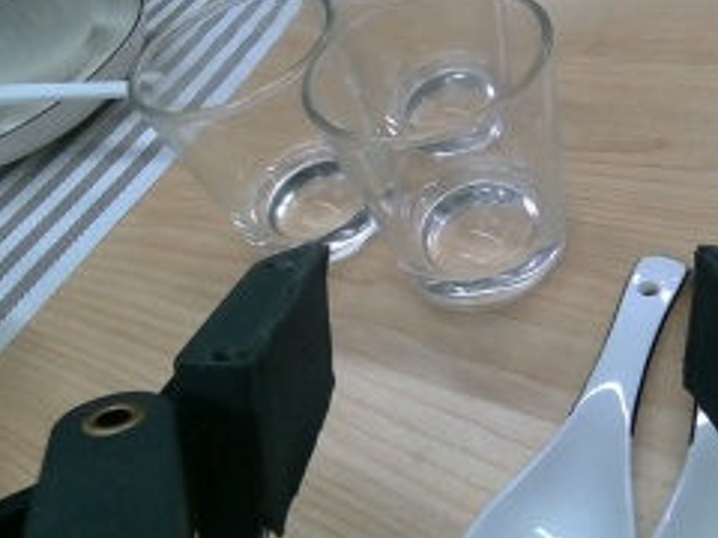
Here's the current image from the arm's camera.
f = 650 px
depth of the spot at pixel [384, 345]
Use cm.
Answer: 23
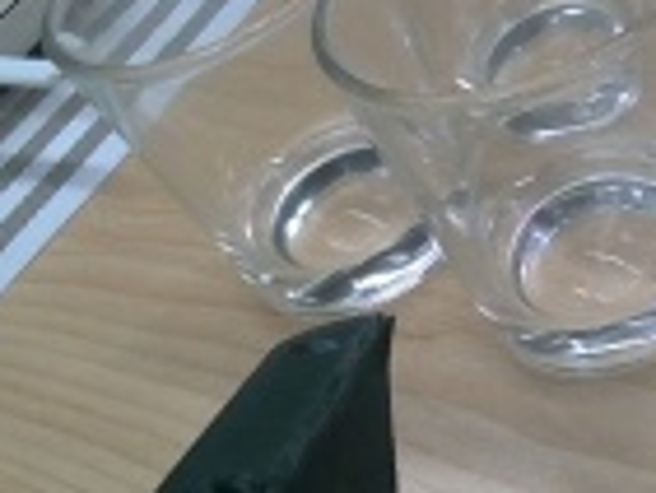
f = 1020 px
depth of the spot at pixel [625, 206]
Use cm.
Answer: 18
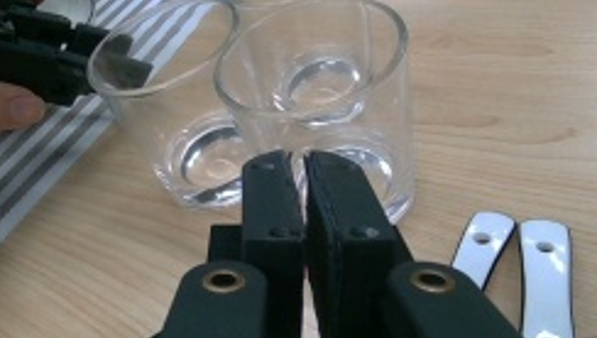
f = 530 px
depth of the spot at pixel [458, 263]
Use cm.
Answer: 21
